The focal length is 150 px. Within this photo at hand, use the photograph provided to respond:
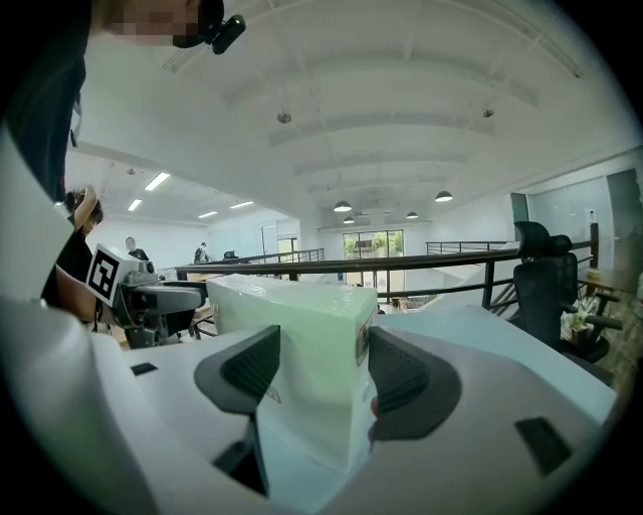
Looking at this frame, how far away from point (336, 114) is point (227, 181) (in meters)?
2.534

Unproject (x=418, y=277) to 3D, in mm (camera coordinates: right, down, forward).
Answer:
(4787, 1153, 6700)

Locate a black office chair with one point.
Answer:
(542, 286)

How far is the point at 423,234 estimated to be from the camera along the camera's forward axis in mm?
6451

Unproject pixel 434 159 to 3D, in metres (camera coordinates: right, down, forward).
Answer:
(3.494, -2.925, 3.585)

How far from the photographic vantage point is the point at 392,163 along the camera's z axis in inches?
157.33

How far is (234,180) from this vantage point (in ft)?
8.446

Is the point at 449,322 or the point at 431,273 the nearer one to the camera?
the point at 449,322

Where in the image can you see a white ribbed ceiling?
(383, 111)

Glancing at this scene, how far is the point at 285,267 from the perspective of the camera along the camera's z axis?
3.420 feet

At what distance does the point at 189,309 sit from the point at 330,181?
222.07 inches

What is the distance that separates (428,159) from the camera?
3644 mm

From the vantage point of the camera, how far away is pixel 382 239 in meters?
6.707

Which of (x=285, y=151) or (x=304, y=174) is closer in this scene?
(x=285, y=151)

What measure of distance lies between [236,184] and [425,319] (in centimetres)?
344.6

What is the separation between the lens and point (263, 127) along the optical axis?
253.6 centimetres

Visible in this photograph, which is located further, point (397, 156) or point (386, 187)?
point (386, 187)

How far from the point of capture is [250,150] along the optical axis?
2702 millimetres

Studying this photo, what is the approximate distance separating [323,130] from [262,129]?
4.356 feet
